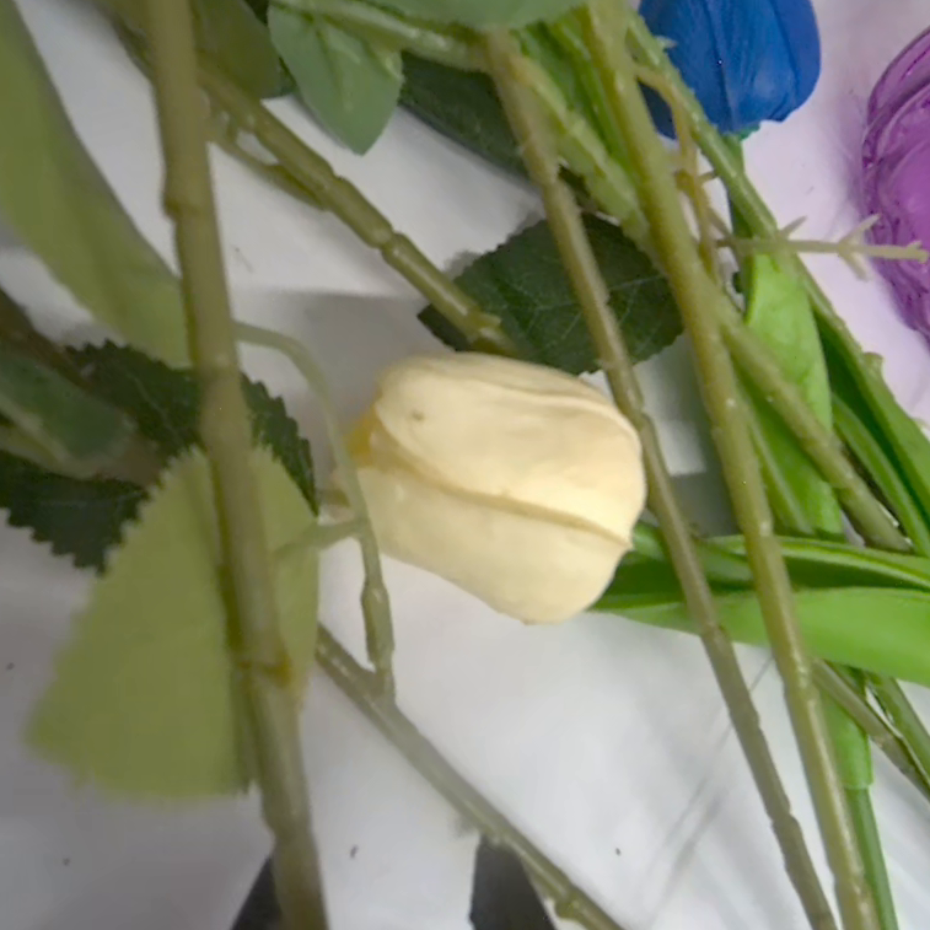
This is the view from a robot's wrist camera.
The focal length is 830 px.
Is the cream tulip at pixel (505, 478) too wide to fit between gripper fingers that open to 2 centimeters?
Yes

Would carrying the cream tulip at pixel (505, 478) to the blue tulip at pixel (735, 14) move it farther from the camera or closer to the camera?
farther

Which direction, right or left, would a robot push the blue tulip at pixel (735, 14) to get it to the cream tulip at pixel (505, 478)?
left

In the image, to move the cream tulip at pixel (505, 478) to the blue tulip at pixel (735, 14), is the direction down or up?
up

